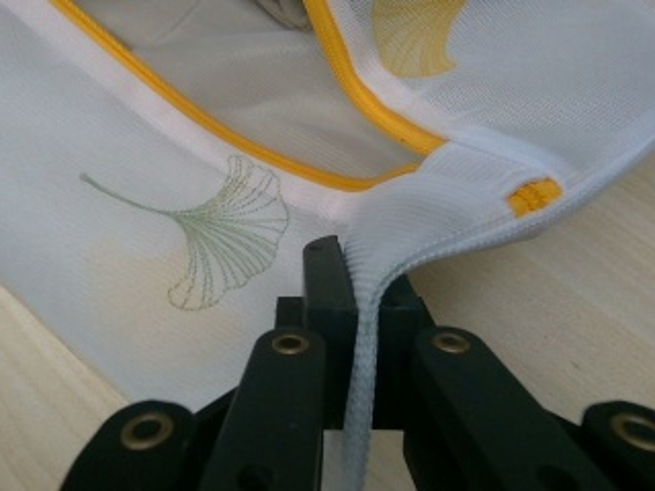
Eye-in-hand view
**Please tell me whether pixel (76,60) or pixel (205,326) is farther from the camera.
Options: pixel (205,326) | pixel (76,60)**
pixel (76,60)

**Depth of pixel (506,121) from the viewer?
Options: 13.6 cm | 28.7 cm | 60.3 cm**
13.6 cm

**Pixel (439,307) is how far from the camera?
Options: 13.1 cm | 2.7 cm | 4.6 cm | 7.8 cm**
13.1 cm

**Give the depth of pixel (195,74) relative to the camera.
Options: 8.1 cm | 15.4 cm | 55.2 cm | 29.2 cm**
15.4 cm

**From pixel (439,307), how far is pixel (205,326)?
Options: 4.6 cm | 6.7 cm | 10.0 cm**
6.7 cm

**What's the distance from my viewpoint to pixel (113,138)?
Options: 7.4 cm | 14.6 cm**
14.6 cm

**From where this photo was taken, how far away is pixel (25,136)?
Options: 14.3 cm | 22.0 cm | 33.9 cm | 52.3 cm**
14.3 cm

